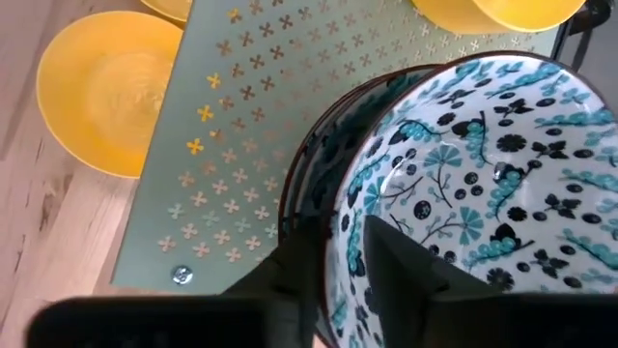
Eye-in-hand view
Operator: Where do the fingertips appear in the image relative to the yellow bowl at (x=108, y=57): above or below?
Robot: Below.
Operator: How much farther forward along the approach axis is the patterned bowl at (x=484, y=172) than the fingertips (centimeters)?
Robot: Approximately 3.9 centimeters.
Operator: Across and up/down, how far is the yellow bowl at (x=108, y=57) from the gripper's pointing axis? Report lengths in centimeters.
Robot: 17.2 centimeters left; 5.6 centimeters up.
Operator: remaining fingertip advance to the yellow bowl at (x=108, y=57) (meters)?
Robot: Approximately 0.162 meters.
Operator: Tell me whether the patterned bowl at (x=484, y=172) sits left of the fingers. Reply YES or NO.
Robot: NO.
